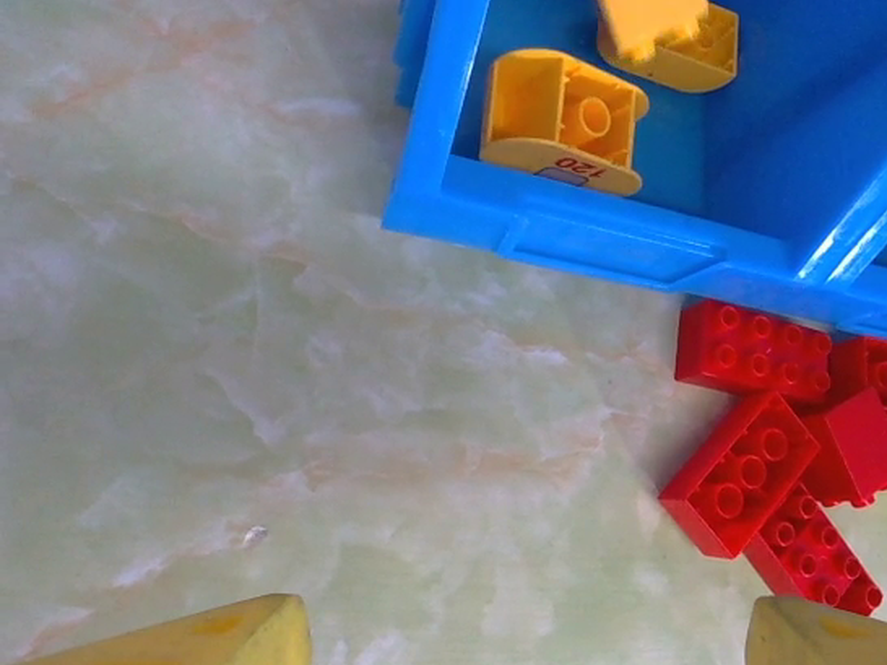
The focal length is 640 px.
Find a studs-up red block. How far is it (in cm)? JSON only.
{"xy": [756, 454], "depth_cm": 25.4}
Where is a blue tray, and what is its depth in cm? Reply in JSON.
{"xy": [785, 176], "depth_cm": 23.6}
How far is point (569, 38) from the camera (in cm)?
27.2
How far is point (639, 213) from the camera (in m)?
0.208
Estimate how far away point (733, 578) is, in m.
0.264
